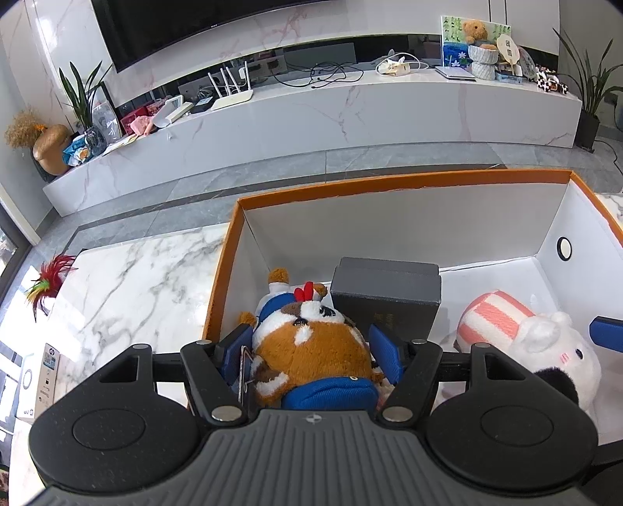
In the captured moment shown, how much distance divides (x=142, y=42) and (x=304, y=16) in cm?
78.4

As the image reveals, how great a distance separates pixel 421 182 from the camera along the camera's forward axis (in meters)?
0.193

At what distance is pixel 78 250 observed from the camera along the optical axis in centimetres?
124.4

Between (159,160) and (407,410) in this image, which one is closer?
(407,410)

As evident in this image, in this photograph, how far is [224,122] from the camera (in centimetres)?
115.9

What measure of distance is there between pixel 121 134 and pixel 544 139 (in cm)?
234.5

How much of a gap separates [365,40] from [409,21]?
24.2cm

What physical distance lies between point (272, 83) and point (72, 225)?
1.589 meters

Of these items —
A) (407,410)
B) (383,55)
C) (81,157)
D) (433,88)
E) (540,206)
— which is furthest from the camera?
(81,157)

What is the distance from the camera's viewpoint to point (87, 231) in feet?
4.426

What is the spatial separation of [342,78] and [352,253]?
1.166 metres

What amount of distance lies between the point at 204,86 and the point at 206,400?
155.4 centimetres

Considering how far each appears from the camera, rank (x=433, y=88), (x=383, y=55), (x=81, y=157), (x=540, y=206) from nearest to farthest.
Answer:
(x=540, y=206), (x=433, y=88), (x=383, y=55), (x=81, y=157)

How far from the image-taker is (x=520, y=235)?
0.230m

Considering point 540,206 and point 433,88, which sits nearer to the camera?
point 540,206

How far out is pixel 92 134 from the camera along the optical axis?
3.965ft

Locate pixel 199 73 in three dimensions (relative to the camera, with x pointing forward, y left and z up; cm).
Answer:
(118.0, 58.0, 95.7)

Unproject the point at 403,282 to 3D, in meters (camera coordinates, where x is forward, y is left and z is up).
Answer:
(0.186, -0.059, -0.014)

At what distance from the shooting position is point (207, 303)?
0.989ft

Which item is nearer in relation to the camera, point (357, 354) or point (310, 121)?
point (357, 354)

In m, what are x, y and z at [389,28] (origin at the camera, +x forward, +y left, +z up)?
(0.991, -0.352, 1.068)

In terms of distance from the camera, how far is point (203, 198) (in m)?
1.220

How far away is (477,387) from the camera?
0.064 meters
